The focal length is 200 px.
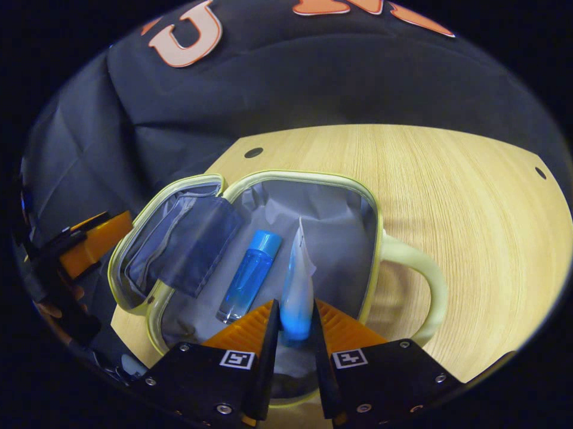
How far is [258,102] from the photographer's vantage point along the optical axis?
1.425 ft

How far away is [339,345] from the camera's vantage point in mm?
73

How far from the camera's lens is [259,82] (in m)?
0.370

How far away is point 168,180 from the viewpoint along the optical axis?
2.307 feet

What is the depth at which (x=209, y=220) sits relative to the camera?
0.862 feet

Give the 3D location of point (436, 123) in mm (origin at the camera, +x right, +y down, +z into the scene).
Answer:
(386, -275, 322)

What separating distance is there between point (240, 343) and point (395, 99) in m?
0.540

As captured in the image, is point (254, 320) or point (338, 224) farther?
point (338, 224)

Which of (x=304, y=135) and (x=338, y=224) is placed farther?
(x=304, y=135)

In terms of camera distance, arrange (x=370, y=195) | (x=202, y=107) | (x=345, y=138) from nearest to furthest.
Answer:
(x=370, y=195)
(x=345, y=138)
(x=202, y=107)

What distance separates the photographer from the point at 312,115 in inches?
17.69

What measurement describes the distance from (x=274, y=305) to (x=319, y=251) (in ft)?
0.424

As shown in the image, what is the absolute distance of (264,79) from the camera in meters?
0.359

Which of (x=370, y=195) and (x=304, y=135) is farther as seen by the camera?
(x=304, y=135)

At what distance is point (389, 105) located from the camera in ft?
1.120

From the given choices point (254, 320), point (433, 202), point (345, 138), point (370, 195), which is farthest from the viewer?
point (345, 138)

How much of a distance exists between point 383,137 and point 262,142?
0.336 meters

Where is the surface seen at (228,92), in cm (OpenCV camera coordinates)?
(-16.4, -38.8, 40.8)

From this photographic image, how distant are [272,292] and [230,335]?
0.476 ft

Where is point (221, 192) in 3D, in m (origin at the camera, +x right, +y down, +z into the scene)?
(-0.105, -0.040, 0.293)

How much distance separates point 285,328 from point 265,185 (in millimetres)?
244

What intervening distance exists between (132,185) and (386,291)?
0.850 metres

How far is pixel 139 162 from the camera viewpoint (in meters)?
0.605
